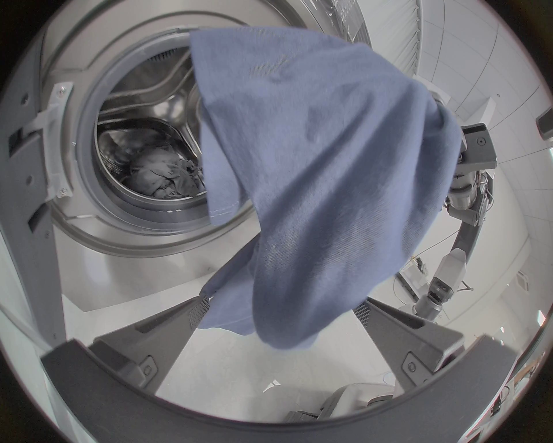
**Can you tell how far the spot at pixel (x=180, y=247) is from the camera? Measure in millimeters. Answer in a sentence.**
The distance between the lens and the spot at pixel (x=180, y=247) is 305 mm.

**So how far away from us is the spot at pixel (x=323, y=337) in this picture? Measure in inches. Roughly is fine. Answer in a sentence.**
In this image, the depth of the spot at pixel (x=323, y=337) is roughly 22 in.

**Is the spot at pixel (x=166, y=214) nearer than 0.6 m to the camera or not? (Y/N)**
Y

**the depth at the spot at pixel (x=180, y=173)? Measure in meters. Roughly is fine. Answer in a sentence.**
The camera sees the spot at pixel (x=180, y=173) at a depth of 0.31 m.

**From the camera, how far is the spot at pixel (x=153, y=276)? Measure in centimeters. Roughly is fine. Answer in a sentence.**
In camera coordinates, the spot at pixel (x=153, y=276) has a depth of 30 cm.

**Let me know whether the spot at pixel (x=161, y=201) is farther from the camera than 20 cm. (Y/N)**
Y

